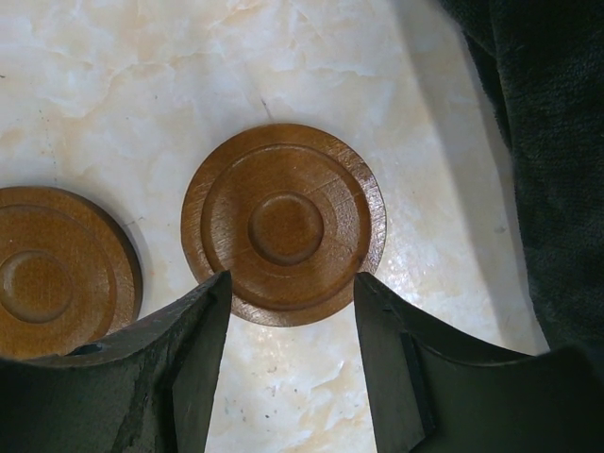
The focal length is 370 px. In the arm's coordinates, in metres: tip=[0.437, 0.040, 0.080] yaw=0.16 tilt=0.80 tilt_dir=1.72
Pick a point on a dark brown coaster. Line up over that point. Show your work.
Dark brown coaster: at (283, 226)
Where the gripper would land: (293, 259)
Offset right in the image ≈ -0.005 m
Offset up in the image ≈ 0.019 m
Image right, in the arm's axes = (cos(yaw), sin(yaw)) = (cos(0.16), sin(0.16)) = (0.987, 0.159)
Image up, in the arm's axes = (-sin(yaw), cos(yaw)) = (-0.159, 0.987)
Move = offset right · image right + offset up · image up = -0.005 · (0.987, 0.159) + 0.019 · (-0.159, 0.987) = (-0.008, 0.018) m
Target = tip + move = (0.437, 0.040) + (-0.008, 0.018) = (0.429, 0.058) m
Distance to move = √((-0.008)² + 0.018²) = 0.01970 m
Lined up to begin with (within 0.02 m)? 0.01970 < 0.02, so yes
